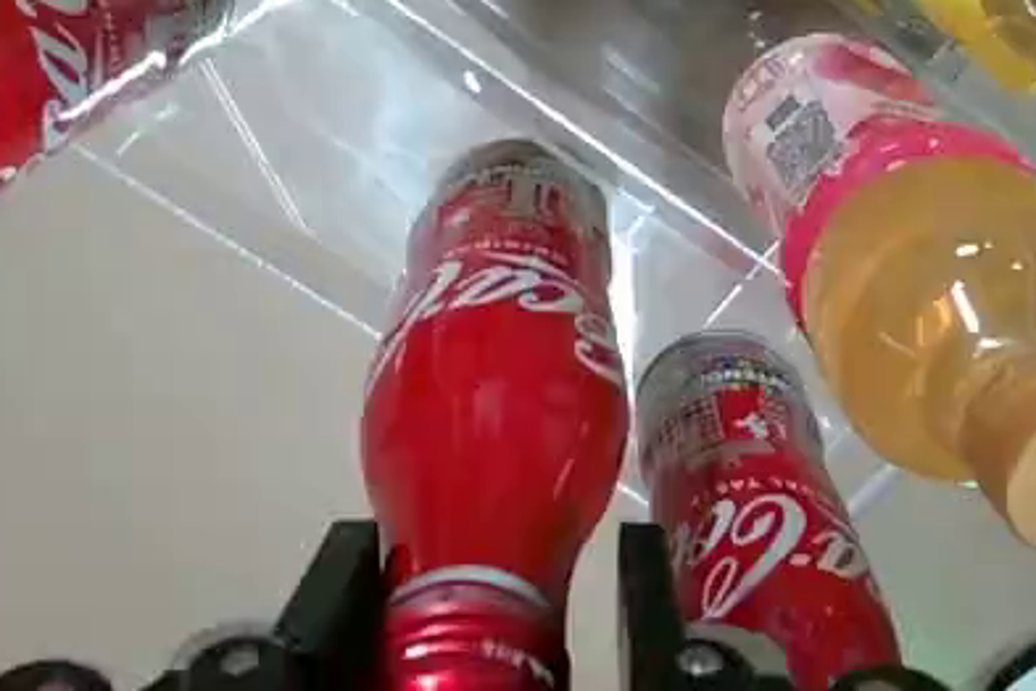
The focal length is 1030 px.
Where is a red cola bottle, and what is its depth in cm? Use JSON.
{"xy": [496, 410], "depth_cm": 16.9}
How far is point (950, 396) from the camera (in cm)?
18.8
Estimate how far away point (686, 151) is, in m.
0.447
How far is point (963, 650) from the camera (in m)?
0.550
